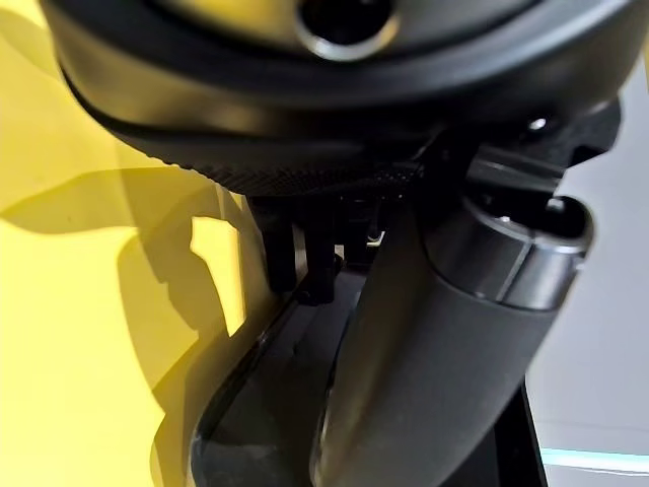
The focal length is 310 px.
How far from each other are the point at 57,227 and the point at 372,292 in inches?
3.56

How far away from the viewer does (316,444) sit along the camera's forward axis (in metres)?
0.094

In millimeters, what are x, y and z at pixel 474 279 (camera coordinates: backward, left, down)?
(-56, -25, 4)

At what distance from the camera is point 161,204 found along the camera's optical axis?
4.60 inches

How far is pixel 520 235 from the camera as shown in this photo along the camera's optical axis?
53 millimetres

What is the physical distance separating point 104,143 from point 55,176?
0.066ft

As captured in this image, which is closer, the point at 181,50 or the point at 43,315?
the point at 181,50

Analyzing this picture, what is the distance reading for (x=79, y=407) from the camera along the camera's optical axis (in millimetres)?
91

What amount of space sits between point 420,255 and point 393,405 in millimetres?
35

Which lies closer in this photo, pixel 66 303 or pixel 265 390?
pixel 66 303

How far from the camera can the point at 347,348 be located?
80mm

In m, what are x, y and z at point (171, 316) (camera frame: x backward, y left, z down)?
(-0.118, 0.064, 0.022)

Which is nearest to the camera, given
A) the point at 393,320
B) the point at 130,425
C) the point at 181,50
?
the point at 181,50

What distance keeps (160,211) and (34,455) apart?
0.263ft

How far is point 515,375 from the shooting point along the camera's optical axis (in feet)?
0.213

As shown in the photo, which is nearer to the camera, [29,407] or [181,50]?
[181,50]

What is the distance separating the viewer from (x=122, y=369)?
0.335 ft

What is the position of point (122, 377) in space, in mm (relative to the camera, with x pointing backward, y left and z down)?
(-102, 72, 39)

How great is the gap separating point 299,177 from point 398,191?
2.4 centimetres

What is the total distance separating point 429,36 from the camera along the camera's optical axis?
0.141 ft

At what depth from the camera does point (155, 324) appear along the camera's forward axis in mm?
113

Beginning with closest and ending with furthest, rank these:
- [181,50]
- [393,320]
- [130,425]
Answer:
[181,50], [393,320], [130,425]

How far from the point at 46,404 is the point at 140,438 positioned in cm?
3.3
